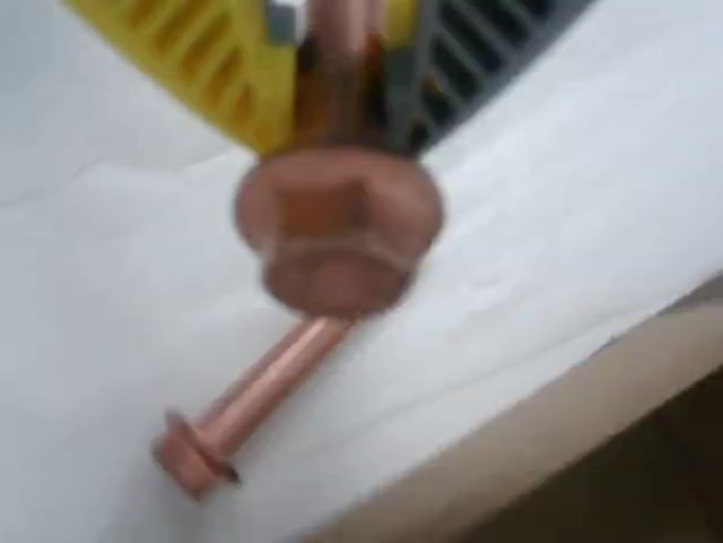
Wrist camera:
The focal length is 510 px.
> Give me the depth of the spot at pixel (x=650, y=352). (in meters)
0.205
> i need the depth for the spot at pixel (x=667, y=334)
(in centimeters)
20.3
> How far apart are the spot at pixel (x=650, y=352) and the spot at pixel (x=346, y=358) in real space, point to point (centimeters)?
12.6
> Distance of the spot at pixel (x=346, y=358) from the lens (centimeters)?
23.9
